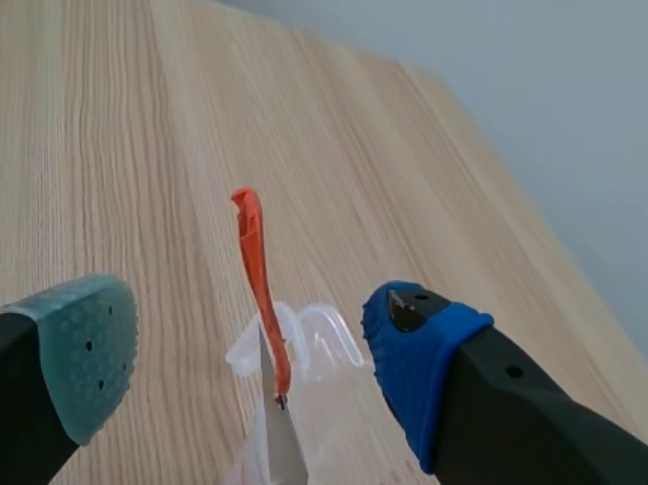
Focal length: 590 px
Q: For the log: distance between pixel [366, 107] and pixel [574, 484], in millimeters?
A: 587 mm.
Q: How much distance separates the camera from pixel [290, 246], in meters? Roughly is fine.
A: 0.42 m.
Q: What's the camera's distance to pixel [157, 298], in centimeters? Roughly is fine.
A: 33 cm.
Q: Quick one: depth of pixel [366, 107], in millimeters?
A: 634 mm.
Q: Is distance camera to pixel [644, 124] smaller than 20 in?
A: No.
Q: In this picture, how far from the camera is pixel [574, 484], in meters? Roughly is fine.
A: 0.07 m.
